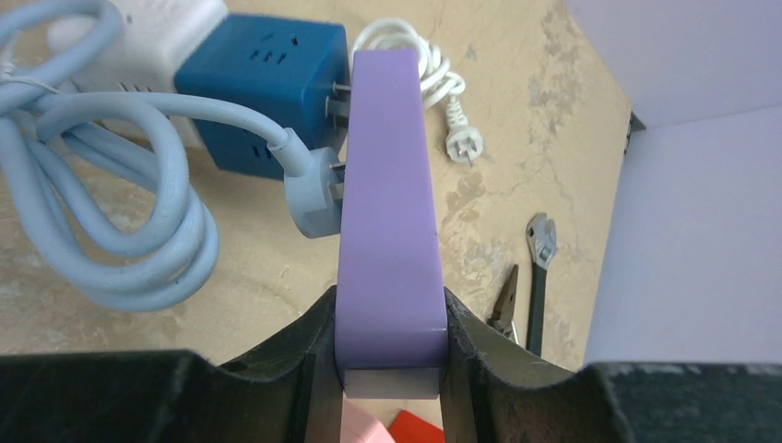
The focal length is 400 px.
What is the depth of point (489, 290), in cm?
41.3
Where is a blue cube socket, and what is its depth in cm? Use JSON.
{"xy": [267, 78], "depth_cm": 15.9}
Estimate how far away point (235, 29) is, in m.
0.176
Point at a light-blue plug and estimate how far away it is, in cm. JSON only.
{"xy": [312, 192], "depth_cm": 14.8}
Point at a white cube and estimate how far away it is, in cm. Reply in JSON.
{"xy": [184, 18], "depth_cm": 17.4}
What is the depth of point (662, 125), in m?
0.649
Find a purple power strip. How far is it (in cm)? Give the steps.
Position in the image: (387, 203)
Edges: (342, 210), (433, 207)
Apparent span = √((433 - 342)² + (210 - 207)²) = 91 px
True span ≈ 2.9 cm
Depth = focal length × true span / apparent span = 400 × 2.9 / 91 = 12.7 cm
